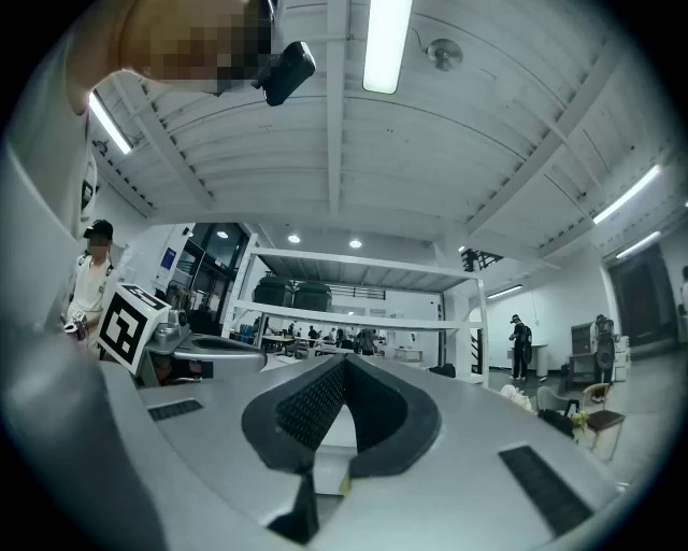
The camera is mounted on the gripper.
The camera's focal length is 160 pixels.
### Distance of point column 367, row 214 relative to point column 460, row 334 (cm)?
around 181.7cm

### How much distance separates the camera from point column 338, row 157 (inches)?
around 49.1in

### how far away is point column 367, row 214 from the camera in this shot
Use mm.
around 2079mm

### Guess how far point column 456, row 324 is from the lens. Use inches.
around 41.8in

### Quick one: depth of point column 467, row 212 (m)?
around 1.853m

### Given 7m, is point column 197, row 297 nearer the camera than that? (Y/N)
Y

